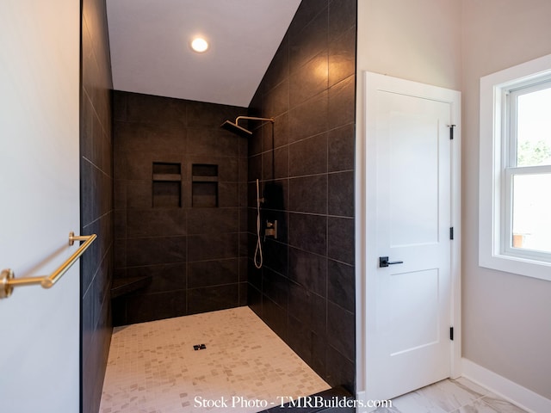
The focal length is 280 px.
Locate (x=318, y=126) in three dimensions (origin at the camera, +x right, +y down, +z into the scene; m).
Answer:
(0.33, -0.61, 2.16)

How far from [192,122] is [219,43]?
98 centimetres

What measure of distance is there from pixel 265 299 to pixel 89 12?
2.74 m

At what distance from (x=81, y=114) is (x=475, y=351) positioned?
9.61 feet

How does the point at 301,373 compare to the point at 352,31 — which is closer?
the point at 352,31

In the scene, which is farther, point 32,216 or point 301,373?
point 301,373

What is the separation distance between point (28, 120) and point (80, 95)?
26.5 inches

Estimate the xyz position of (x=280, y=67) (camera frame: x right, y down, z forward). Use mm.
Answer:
(46, -1361, 2756)

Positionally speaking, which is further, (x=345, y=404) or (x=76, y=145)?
(x=345, y=404)

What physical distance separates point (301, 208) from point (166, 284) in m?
1.93

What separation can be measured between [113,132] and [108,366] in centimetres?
222

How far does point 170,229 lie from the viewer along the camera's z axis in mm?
3268

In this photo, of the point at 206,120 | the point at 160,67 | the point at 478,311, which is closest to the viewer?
the point at 478,311

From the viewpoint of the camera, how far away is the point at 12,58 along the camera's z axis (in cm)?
58

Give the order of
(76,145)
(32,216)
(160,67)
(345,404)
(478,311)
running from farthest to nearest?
(160,67) → (478,311) → (345,404) → (76,145) → (32,216)

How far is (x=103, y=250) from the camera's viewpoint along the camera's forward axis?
2.01 m

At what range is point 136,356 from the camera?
94.7 inches

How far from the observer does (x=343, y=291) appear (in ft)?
6.23

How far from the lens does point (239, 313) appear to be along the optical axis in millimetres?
3385

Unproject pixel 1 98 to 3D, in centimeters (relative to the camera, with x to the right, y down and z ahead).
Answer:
(-52, -21, 54)

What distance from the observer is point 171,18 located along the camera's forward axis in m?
2.39

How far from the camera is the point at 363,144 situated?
1.83 metres

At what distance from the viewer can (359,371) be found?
1.82m
